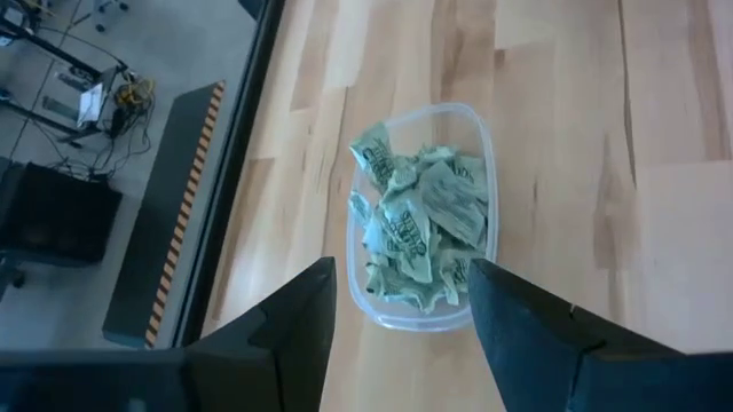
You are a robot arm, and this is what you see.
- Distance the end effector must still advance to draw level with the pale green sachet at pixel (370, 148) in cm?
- 16 centimeters
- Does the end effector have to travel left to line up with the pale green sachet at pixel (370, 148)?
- Yes
